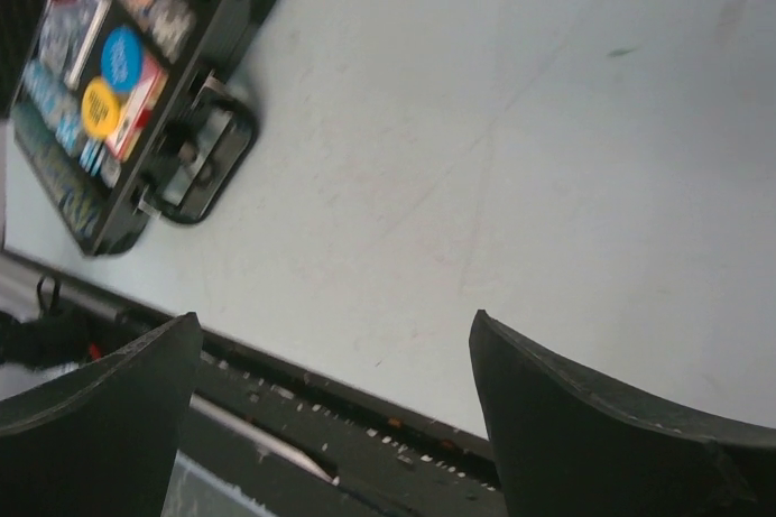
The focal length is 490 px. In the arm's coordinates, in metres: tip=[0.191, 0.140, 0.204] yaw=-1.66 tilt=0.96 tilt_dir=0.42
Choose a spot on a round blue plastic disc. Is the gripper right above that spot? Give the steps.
Round blue plastic disc: pixel (121, 61)
Spot straight below the gripper: (507, 272)
Gap right in the picture: about -0.306 m
Gap up in the picture: about 0.167 m
Picture right, in the arm's axes = (cos(yaw), sin(yaw)) = (cos(-1.66), sin(-1.66)) = (-0.089, -0.996)
Picture up, in the arm's axes = (-sin(yaw), cos(yaw)) = (0.996, -0.089)
Move = gap right * picture right + gap up * picture up = -0.306 * (-0.089, -0.996) + 0.167 * (0.996, -0.089) = (0.194, 0.290) m
New position = tip + move = (0.191, 0.140) + (0.194, 0.290) = (0.385, 0.430) m
Length of the move = sqrt(0.194^2 + 0.290^2) = 0.349 m
Lined up (within 0.02 m)? 0.349 >= 0.02, so no
